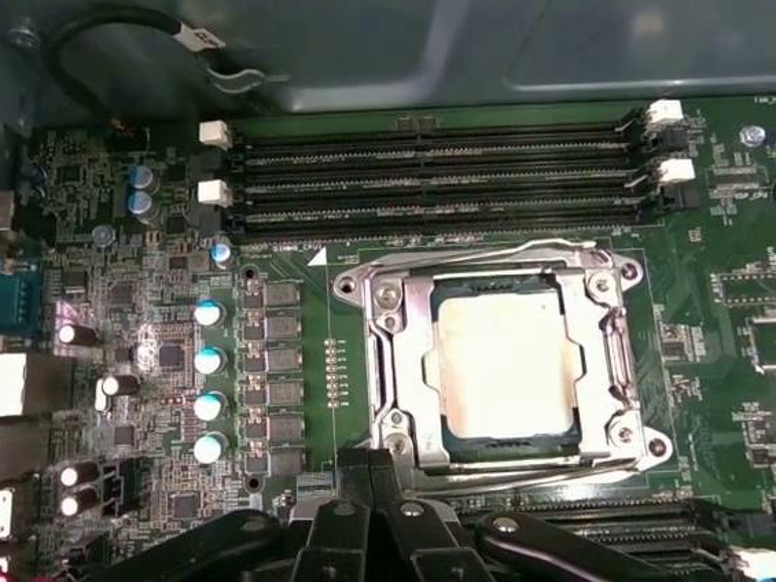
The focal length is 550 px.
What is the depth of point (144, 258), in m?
0.183
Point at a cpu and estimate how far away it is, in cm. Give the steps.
Location: (504, 363)
Opposite edges: (503, 293), (511, 439)
Apparent size = √((511 - 503)² + (439 - 293)²) = 146 px
Physical size ≈ 4.4 cm
Depth = focal length × physical size / apparent size = 550 × 4.4 / 146 = 16.6 cm
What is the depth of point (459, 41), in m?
0.161
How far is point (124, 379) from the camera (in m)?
0.168
